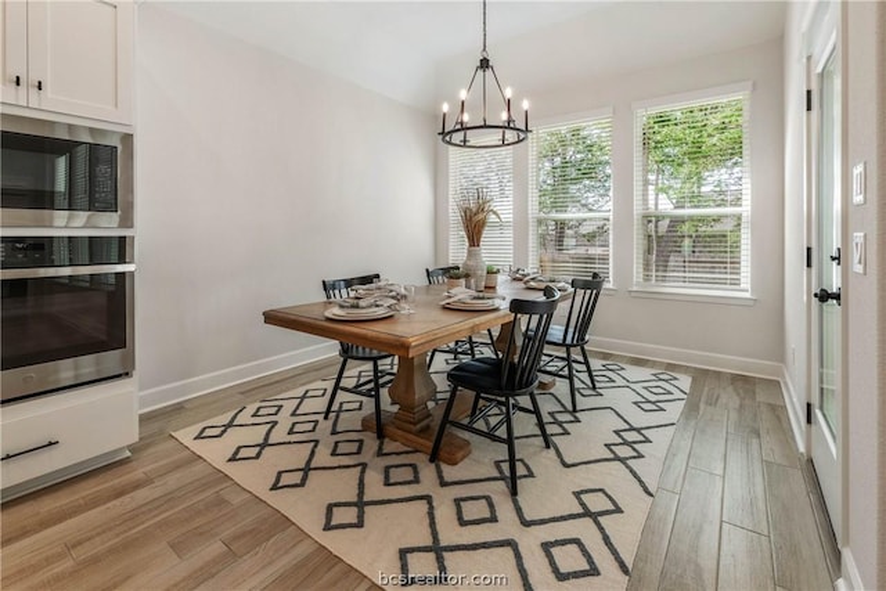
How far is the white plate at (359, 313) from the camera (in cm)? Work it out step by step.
Edge pixels: (323, 314), (394, 314)
Actual size ≈ 34.2 cm
Size in the image = 394 - 323 = 71 px
Focal length ≈ 440 px
Depth = focal length × actual size / size in the image = 440 × 34.2 / 71 = 211.9 cm
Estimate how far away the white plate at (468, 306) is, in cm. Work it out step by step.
Edge pixels: (442, 306), (501, 304)
Actual size ≈ 31.5 cm
Size in the image = √((501 - 442)² + (306 - 304)²) = 59 px
Depth = focal length × actual size / size in the image = 440 × 31.5 / 59 = 234.9 cm
